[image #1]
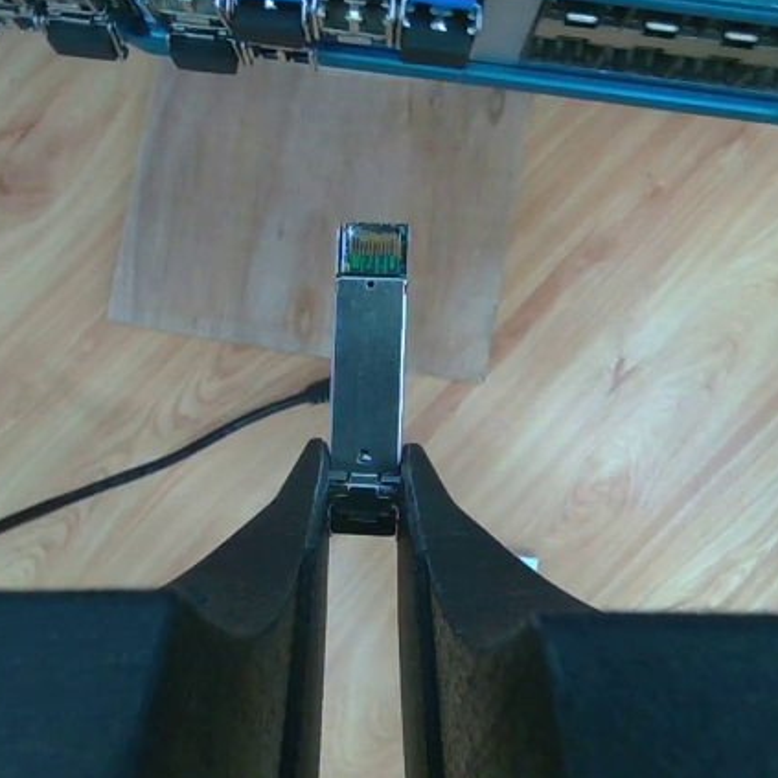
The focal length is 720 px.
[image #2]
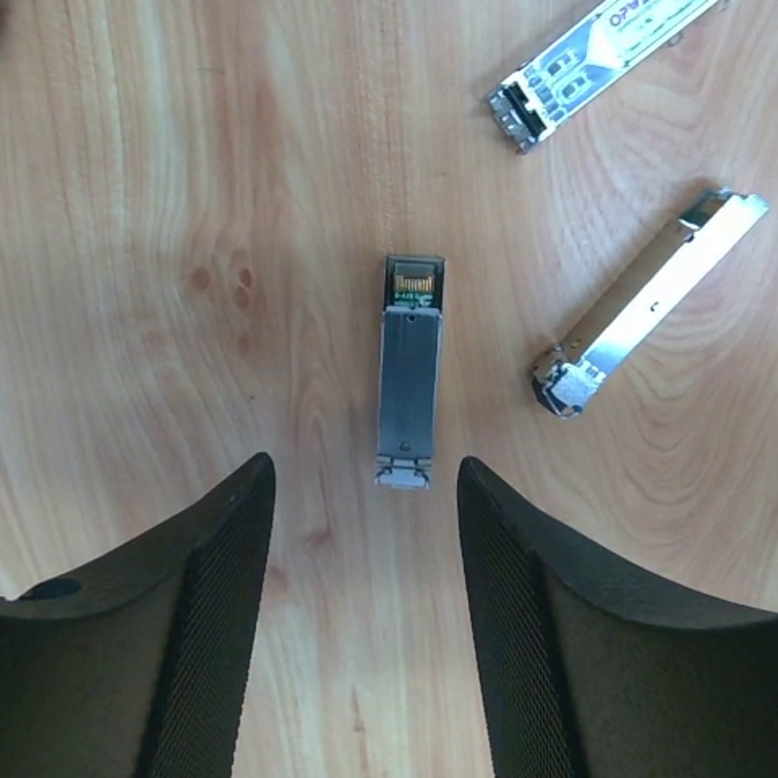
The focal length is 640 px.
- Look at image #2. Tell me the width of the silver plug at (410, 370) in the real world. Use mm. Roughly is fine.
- 13 millimetres.
